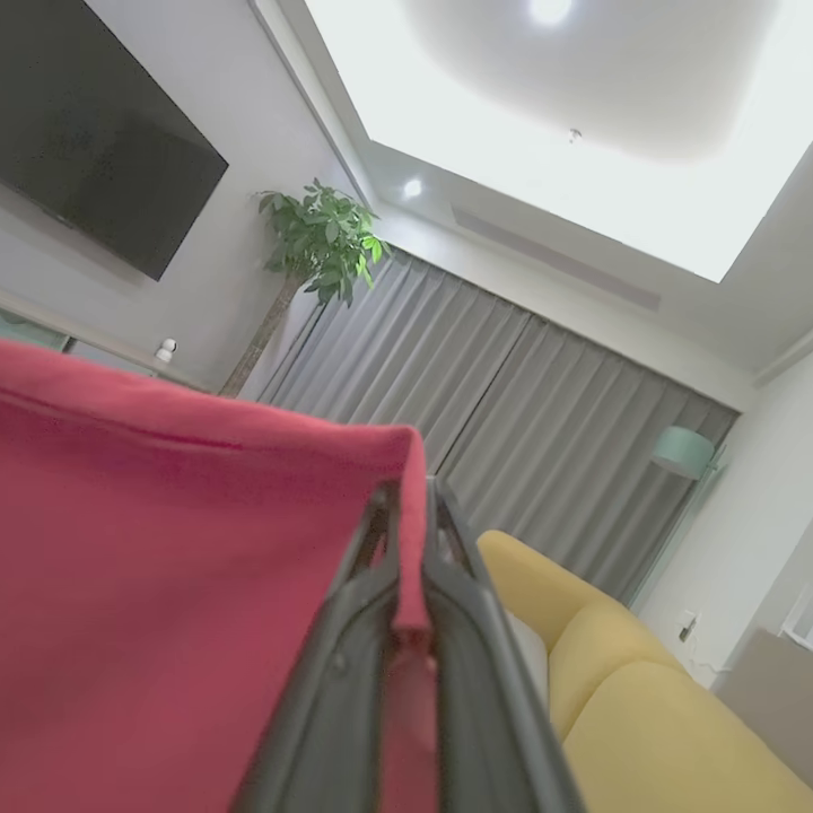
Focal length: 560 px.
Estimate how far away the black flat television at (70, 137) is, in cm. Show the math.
Physical size ≈ 71.5 cm
Endpoints: (30, 202), (127, 49)
Apparent size = √((127 - 30)² + (202 - 49)²) = 181 px
Depth = focal length × physical size / apparent size = 560 × 71.5 / 181 = 221.2 cm
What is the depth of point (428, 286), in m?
4.184
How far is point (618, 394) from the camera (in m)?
3.756
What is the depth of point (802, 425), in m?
2.234
